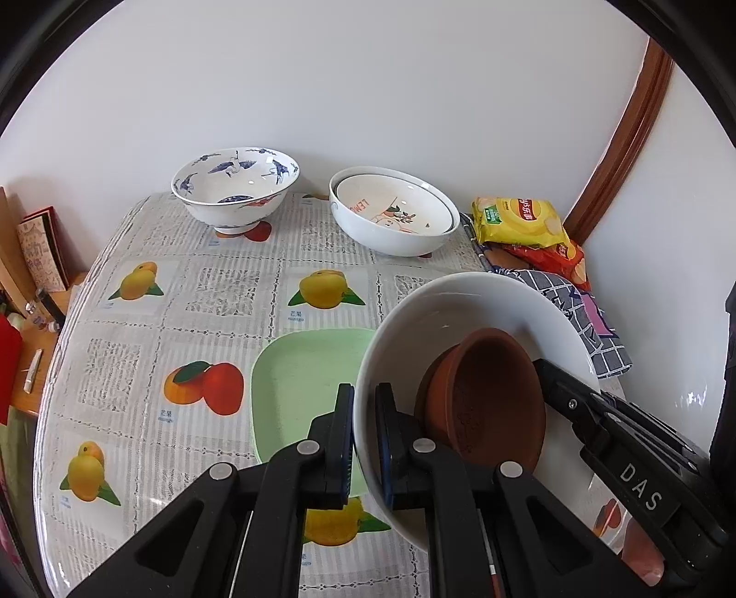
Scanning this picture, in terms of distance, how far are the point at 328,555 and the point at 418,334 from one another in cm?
19.9

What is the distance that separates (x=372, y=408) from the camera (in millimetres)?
97

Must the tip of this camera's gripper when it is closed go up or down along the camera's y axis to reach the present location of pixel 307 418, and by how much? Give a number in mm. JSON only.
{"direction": "down", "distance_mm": 48}

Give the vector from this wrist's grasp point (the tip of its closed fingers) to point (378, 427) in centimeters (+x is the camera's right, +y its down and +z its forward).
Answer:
(0.5, 0.0, -4.2)

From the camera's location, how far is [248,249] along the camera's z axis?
1.133 feet

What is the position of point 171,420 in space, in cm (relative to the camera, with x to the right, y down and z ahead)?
(-17.6, 9.1, 20.4)

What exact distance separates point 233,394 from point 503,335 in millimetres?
228

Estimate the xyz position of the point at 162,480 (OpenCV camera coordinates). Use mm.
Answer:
(-174, 139, 170)

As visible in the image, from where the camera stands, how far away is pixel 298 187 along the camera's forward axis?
1.496 feet

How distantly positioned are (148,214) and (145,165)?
0.355ft

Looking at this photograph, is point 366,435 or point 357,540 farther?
point 357,540

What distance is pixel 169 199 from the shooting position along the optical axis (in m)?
0.38

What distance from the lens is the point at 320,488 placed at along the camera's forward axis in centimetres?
6.6

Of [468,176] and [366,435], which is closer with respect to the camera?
[366,435]

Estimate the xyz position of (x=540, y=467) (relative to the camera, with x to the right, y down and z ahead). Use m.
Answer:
(0.093, 0.077, 0.112)

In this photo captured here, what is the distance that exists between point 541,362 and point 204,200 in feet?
1.48

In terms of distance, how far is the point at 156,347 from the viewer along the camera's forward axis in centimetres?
23.8

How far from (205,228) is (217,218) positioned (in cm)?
8.1

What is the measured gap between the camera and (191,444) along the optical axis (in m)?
0.20

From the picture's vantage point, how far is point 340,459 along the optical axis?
73 mm

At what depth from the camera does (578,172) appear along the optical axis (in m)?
0.46

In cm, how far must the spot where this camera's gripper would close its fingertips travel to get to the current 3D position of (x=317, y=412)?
11.8

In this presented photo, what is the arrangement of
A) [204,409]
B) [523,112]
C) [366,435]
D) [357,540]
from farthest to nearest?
[523,112] → [204,409] → [357,540] → [366,435]

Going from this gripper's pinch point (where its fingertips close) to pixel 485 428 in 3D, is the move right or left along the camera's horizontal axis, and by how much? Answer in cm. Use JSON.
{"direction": "right", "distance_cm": 6.0}

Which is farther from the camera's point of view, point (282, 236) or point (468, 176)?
point (468, 176)

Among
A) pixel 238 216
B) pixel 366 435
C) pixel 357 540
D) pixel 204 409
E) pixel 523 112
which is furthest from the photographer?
pixel 523 112

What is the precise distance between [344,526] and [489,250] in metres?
0.47
